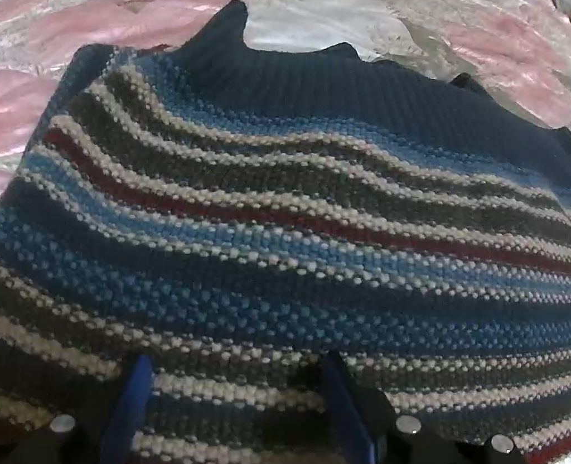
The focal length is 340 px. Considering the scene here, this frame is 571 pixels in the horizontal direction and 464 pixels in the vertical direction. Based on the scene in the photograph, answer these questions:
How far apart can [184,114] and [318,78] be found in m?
0.086

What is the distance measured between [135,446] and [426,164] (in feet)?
0.584

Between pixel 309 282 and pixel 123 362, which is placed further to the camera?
pixel 309 282

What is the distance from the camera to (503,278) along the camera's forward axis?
13.3 centimetres

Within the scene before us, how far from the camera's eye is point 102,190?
0.126m

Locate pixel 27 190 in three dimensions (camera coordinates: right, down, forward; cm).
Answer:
(-9.5, -1.9, 10.2)

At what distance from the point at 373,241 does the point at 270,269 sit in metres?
0.043

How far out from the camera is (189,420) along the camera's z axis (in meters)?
0.092

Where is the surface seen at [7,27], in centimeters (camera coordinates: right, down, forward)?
(-27.9, -23.8, 22.7)

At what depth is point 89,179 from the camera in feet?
0.404

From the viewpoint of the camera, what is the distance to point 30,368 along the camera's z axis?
83 mm

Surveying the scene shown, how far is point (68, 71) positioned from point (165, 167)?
11.8 cm

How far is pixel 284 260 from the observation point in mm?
124

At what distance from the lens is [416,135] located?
17.9 centimetres

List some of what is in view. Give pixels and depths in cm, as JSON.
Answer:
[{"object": "knitted sweater", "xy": [290, 243], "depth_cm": 12.8}]

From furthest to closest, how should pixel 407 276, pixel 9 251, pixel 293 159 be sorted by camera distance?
pixel 293 159, pixel 407 276, pixel 9 251

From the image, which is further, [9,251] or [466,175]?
[466,175]

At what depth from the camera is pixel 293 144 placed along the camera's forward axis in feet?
0.513
